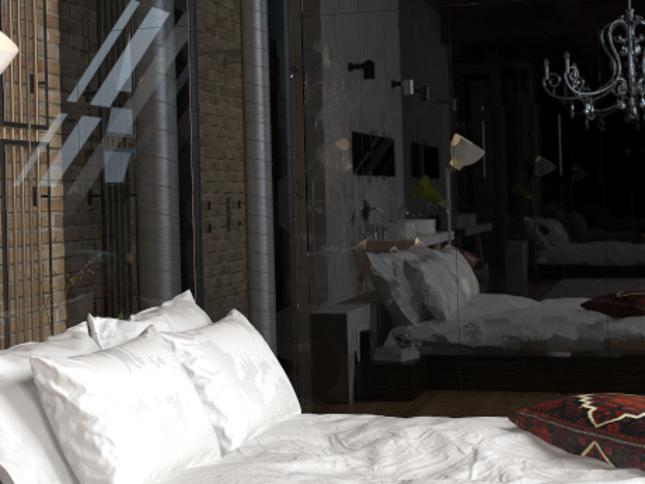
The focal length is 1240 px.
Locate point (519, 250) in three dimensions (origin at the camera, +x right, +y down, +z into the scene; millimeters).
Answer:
(889, 35, 5712)

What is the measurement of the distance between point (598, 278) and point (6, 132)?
9.78 feet

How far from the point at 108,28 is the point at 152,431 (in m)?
1.79

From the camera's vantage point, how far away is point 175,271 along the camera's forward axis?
4.96 meters

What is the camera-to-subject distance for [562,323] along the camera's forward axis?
18.6 feet

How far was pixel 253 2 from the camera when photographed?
18.8 feet

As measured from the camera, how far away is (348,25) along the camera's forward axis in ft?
19.2

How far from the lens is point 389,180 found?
19.2ft

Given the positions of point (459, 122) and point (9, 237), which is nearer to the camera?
point (9, 237)

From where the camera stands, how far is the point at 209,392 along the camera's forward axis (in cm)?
371

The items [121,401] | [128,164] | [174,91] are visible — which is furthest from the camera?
[174,91]

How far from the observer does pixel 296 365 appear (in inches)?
236

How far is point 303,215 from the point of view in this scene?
5963mm

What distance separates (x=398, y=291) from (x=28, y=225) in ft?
8.05

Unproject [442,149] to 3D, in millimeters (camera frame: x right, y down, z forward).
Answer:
(552, -430, 5782)

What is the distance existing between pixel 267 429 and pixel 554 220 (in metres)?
2.26

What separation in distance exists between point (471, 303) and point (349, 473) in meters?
2.42

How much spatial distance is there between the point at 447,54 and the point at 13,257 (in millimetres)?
2726

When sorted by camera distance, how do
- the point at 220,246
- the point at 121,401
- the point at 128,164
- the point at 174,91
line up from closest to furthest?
the point at 121,401, the point at 128,164, the point at 174,91, the point at 220,246

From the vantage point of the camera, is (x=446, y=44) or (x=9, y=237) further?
(x=446, y=44)

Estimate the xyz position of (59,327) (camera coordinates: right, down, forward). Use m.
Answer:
(-0.84, 0.27, 3.97)

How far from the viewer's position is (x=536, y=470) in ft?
11.3
